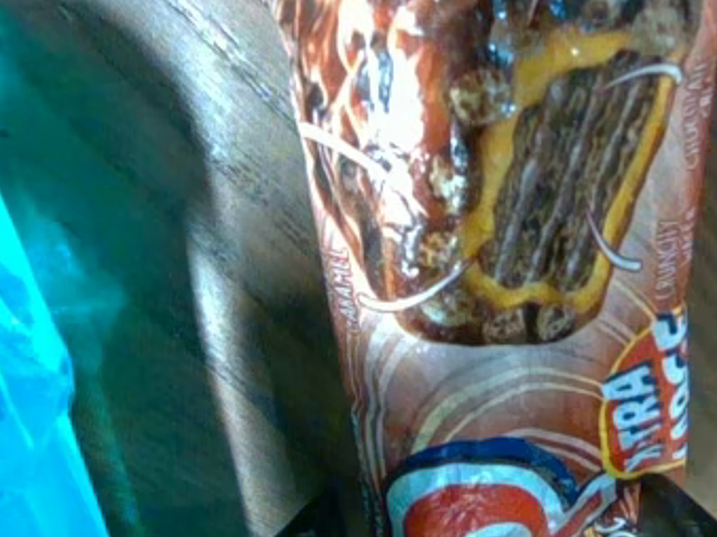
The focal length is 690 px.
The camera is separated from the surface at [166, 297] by 8.4 cm.
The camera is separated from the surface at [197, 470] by 9.2 cm.
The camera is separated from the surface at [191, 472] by 9.2 cm.
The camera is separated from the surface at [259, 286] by 8.4 cm.
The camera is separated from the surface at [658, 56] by 5.8 cm.
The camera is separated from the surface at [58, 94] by 7.6 cm.
